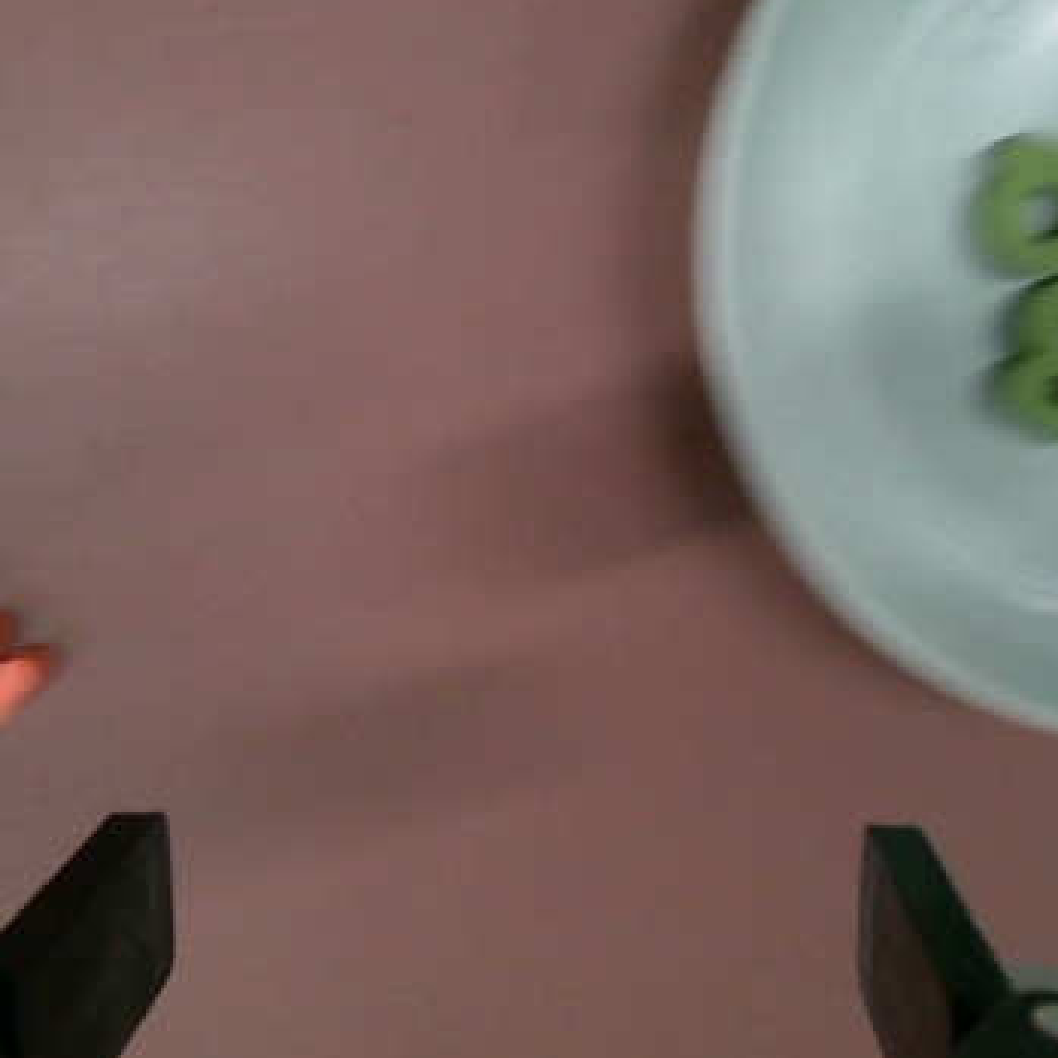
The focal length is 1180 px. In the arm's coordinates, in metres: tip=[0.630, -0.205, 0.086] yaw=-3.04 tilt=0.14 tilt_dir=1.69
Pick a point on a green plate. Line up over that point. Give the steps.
Green plate: pixel (826, 459)
Where the gripper would land: (542, 625)
Offset right in the image ≈ 0.057 m
Offset up in the image ≈ 0.040 m
Image right, in the arm's axes = (cos(yaw), sin(yaw)) = (cos(-3.04), sin(-3.04)) = (-0.995, -0.101)
Image up, in the arm's axes = (-sin(yaw), cos(yaw)) = (0.101, -0.995)
Move = offset right × image right + offset up × image up = 0.057 × (-0.995, -0.101) + 0.040 × (0.101, -0.995) = (-0.053, -0.046) m
New position = tip + move = (0.630, -0.205) + (-0.053, -0.046) = (0.577, -0.251) m
Length of the move = √((-0.053)² + (-0.046)²) = 0.070 m
Already lined up (within 0.02 m)? 0.070 ≥ 0.02, so no
